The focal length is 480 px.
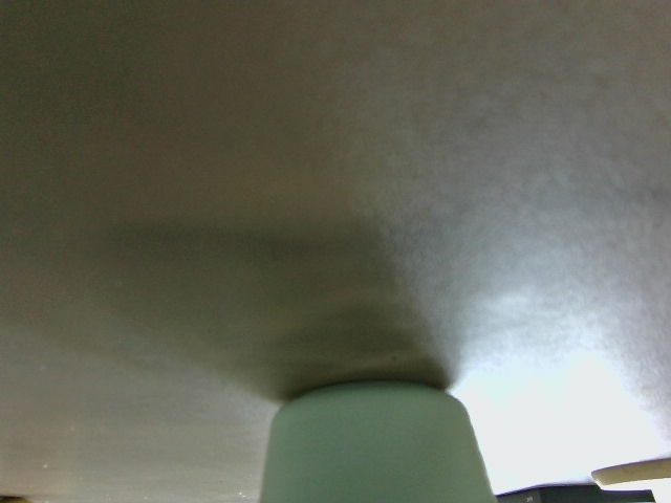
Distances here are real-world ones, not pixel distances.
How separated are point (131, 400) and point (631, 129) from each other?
0.135 meters

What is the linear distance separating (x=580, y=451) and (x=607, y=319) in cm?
21.9

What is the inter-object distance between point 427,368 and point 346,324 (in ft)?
0.126

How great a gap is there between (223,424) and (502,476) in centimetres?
30.7

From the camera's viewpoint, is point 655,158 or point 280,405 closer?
point 655,158

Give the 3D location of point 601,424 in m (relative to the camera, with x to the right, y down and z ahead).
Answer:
(0.109, 0.072, 0.200)

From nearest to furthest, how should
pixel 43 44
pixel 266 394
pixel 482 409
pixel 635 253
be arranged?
pixel 43 44 < pixel 635 253 < pixel 266 394 < pixel 482 409

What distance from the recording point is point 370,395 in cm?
12.3

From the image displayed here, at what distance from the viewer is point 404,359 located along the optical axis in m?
0.114

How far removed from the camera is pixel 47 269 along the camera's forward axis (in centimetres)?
7.0

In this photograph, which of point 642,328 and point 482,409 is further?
point 482,409

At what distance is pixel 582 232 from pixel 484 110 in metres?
0.030

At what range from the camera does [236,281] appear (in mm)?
75

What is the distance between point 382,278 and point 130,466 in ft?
0.780

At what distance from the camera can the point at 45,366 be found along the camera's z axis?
0.349 ft

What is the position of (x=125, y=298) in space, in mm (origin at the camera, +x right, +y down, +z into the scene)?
(-34, 8, 79)

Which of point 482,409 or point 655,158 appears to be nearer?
point 655,158

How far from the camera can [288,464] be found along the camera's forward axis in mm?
116

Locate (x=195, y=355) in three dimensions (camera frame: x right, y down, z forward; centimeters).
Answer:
(-3.0, 2.3, 10.4)

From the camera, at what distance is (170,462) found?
24.4 cm

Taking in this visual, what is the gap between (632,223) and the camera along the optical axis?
2.56 inches

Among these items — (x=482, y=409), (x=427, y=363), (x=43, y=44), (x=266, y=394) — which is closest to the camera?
(x=43, y=44)

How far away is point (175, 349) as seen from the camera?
101 millimetres
